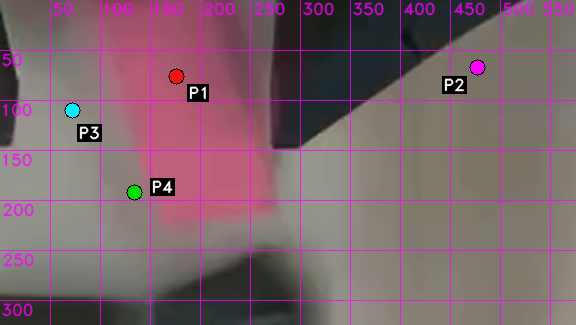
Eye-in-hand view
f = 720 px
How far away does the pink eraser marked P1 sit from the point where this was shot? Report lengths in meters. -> 0.110 meters
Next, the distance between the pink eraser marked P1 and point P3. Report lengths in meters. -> 0.023 meters
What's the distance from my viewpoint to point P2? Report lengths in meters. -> 0.118 meters
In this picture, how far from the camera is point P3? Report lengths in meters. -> 0.122 meters
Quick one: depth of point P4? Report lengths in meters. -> 0.134 meters
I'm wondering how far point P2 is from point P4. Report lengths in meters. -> 0.063 meters
